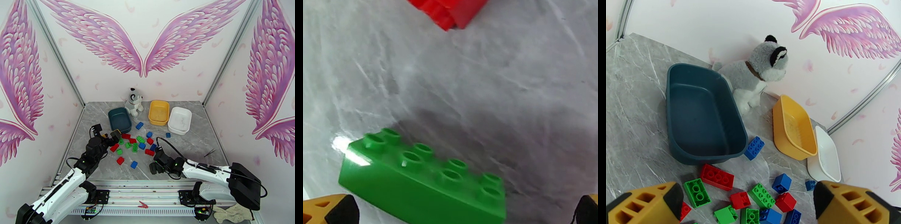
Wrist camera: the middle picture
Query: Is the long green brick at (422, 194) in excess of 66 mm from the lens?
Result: Yes.
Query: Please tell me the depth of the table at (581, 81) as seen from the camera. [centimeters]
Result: 10 cm.
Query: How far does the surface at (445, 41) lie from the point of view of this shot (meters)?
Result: 0.11 m.
